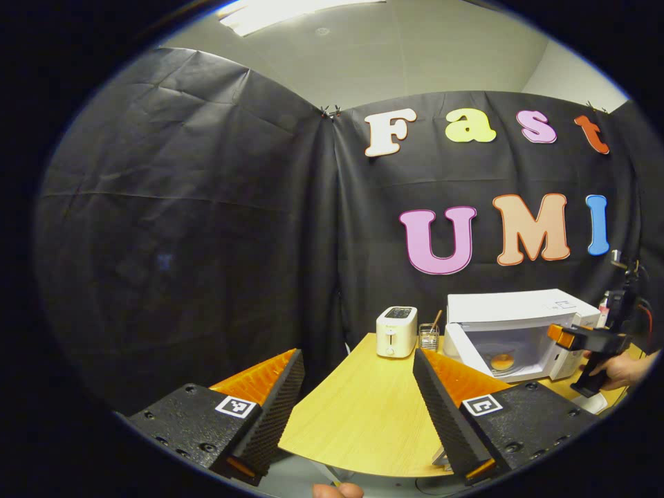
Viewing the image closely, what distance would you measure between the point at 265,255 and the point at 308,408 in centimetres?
51.4

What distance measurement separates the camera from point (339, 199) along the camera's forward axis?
1026 mm

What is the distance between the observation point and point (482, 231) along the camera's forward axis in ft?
2.283

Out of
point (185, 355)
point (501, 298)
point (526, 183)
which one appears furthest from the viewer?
point (526, 183)

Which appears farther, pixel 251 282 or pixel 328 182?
pixel 328 182

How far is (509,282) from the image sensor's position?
632 mm

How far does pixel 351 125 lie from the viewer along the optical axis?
102.8 cm

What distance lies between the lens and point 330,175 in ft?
3.328

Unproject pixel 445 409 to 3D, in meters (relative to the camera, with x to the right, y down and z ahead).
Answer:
(0.047, 0.081, 0.063)

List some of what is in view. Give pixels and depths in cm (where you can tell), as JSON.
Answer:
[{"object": "small glass jar", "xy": [429, 337]}, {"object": "wooden table", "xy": [366, 415], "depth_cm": 37.6}, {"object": "bun", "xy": [503, 361]}, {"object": "microwave", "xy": [511, 325], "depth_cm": 33.4}, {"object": "white toaster", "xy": [396, 330], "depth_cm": 64.3}]

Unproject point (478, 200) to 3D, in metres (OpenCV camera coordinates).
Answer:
(0.561, -0.219, 0.705)

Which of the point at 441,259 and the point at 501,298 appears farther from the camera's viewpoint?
the point at 441,259

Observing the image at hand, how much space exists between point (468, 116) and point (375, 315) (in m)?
1.149

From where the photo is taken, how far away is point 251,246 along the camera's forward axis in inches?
24.60

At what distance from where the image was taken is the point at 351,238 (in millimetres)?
990

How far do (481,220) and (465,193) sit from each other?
0.140 m

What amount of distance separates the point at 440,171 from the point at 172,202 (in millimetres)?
937

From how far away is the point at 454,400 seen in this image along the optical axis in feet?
0.219
